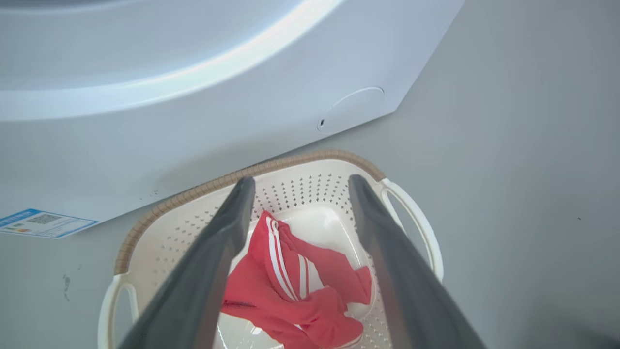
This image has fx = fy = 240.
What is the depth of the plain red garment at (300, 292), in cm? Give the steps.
Actual size ≈ 16.1 cm
Opposite edges: (240, 260), (362, 327)
Apparent size = √((362 - 240)² + (327 - 260)²) = 139 px
Distance from the camera = focal length · actual size / apparent size = 240 · 16.1 / 139 = 27.8 cm
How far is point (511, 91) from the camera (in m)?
0.517
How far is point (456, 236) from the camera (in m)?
0.398
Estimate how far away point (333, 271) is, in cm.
33.4
